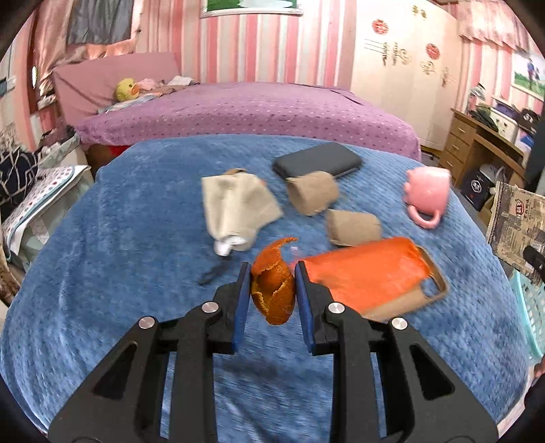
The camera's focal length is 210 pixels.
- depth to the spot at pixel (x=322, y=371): 11.8 centimeters
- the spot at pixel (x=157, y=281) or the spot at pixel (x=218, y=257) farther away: The spot at pixel (x=218, y=257)
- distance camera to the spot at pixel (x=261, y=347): 13.4 centimeters
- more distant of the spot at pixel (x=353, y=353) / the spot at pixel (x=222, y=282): The spot at pixel (x=222, y=282)
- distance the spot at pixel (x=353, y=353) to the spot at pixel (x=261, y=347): 10.4 centimeters
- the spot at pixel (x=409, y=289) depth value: 16.6 centimeters
